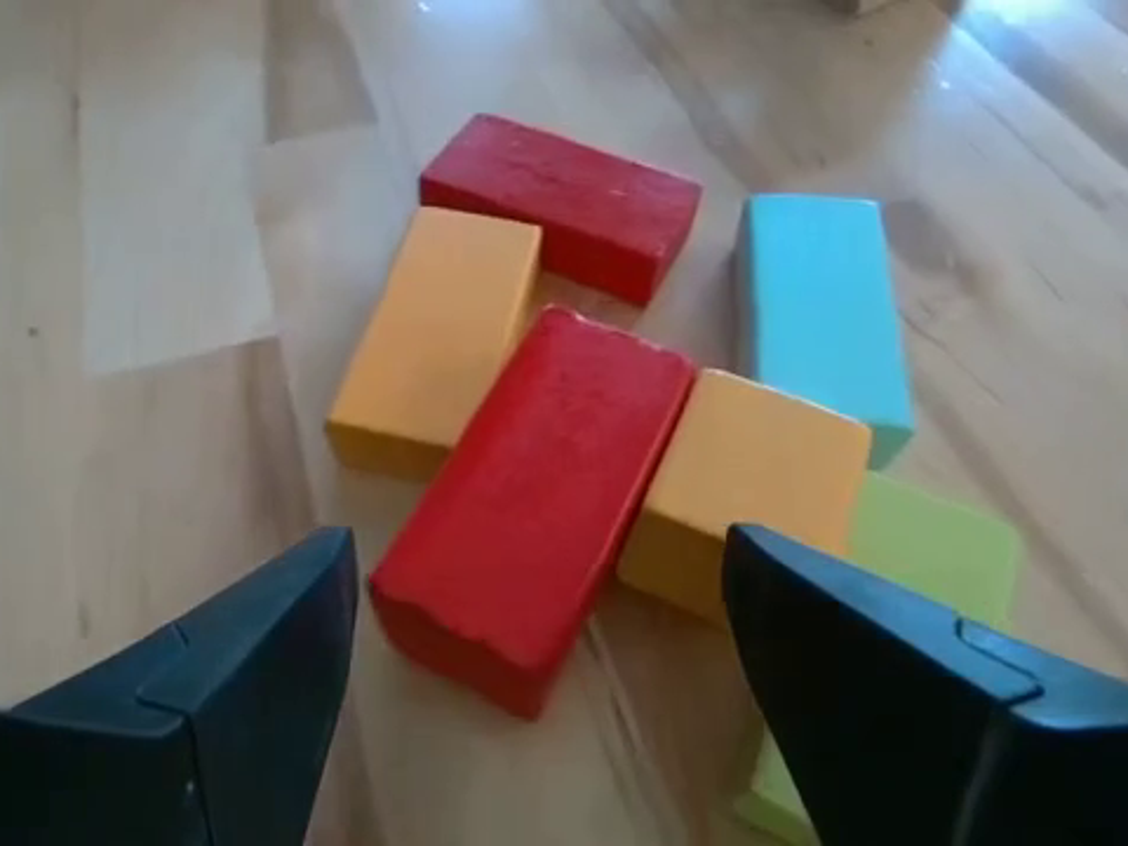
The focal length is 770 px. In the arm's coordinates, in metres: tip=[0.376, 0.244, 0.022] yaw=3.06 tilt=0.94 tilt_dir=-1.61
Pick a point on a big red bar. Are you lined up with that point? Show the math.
Big red bar: at (532, 501)
Where the gripper would land if lowered vertically: (553, 565)
Error right in the image ~ -0.003 m
Error up in the image ~ 0.010 m
Image right, in the arm's axes = (cos(yaw), sin(yaw)) = (cos(3.06), sin(3.06)) = (-0.997, 0.082)
Image up, in the arm's axes = (-sin(yaw), cos(yaw)) = (-0.082, -0.997)
Move = error right * image right + error up * image up = -0.003 * (-0.997, 0.082) + 0.010 * (-0.082, -0.997) = (0.002, -0.010) m
New position = tip + move = (0.376, 0.244) + (0.002, -0.010) = (0.378, 0.234) m
Distance to move = sqrt(0.002**2 + (-0.010)**2) = 0.010 m
Lined up (within 0.02 m)? 0.010 < 0.02, so yes
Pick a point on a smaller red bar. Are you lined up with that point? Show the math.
Smaller red bar: at (562, 203)
Where the gripper would land if lowered vertically: (553, 565)
Error right in the image ~ 0.007 m
Error up in the image ~ 0.091 m
Image right, in the arm's axes = (cos(yaw), sin(yaw)) = (cos(3.06), sin(3.06)) = (-0.997, 0.082)
Image up, in the arm's axes = (-sin(yaw), cos(yaw)) = (-0.082, -0.997)
Move = error right * image right + error up * image up = 0.007 * (-0.997, 0.082) + 0.091 * (-0.082, -0.997) = (-0.014, -0.090) m
New position = tip + move = (0.376, 0.244) + (-0.014, -0.090) = (0.362, 0.154) m
Distance to move = sqrt((-0.014)**2 + (-0.090)**2) = 0.091 m
Lined up (within 0.02 m)? 0.091 >= 0.02, so no
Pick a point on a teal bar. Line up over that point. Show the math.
Teal bar: at (823, 316)
Where the gripper would land if lowered vertically: (553, 565)
Error right in the image ~ 0.057 m
Error up in the image ~ 0.057 m
Image right, in the arm's axes = (cos(yaw), sin(yaw)) = (cos(3.06), sin(3.06)) = (-0.997, 0.082)
Image up, in the arm's axes = (-sin(yaw), cos(yaw)) = (-0.082, -0.997)
Move = error right * image right + error up * image up = 0.057 * (-0.997, 0.082) + 0.057 * (-0.082, -0.997) = (-0.062, -0.052) m
New position = tip + move = (0.376, 0.244) + (-0.062, -0.052) = (0.314, 0.192) m
Distance to move = sqrt((-0.062)**2 + (-0.052)**2) = 0.081 m
Lined up to begin with (within 0.02 m)? 0.081 >= 0.02, so no
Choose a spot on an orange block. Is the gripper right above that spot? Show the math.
Orange block: at (435, 337)
Where the gripper would land if lowered vertically: (553, 565)
Error right in the image ~ -0.020 m
Error up in the image ~ 0.054 m
Image right, in the arm's axes = (cos(yaw), sin(yaw)) = (cos(3.06), sin(3.06)) = (-0.997, 0.082)
Image up, in the arm's axes = (-sin(yaw), cos(yaw)) = (-0.082, -0.997)
Move = error right * image right + error up * image up = -0.020 * (-0.997, 0.082) + 0.054 * (-0.082, -0.997) = (0.016, -0.055) m
New position = tip + move = (0.376, 0.244) + (0.016, -0.055) = (0.392, 0.189) m
Distance to move = sqrt(0.016**2 + (-0.055)**2) = 0.057 m
Lined up (within 0.02 m)? 0.057 >= 0.02, so no
